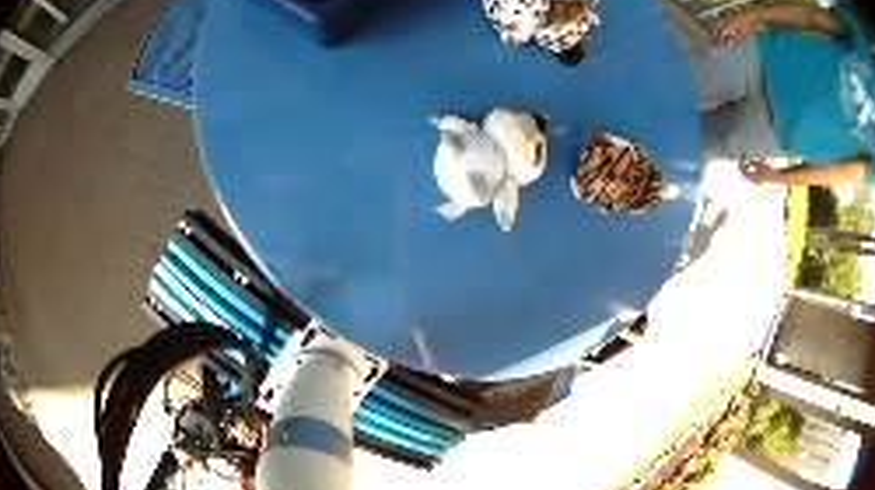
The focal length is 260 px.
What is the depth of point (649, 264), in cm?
43.6
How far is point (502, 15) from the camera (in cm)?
26.9
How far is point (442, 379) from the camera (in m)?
0.401
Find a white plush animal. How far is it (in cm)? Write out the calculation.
Pixel: (481, 162)
Endpoints: (435, 169), (540, 169)
Span in the image = 540 - 435 = 105 px
Actual span ≈ 11.5 cm
Distance from the camera = focal length * actual span / span in the image = 260 * 11.5 / 105 = 28.5 cm
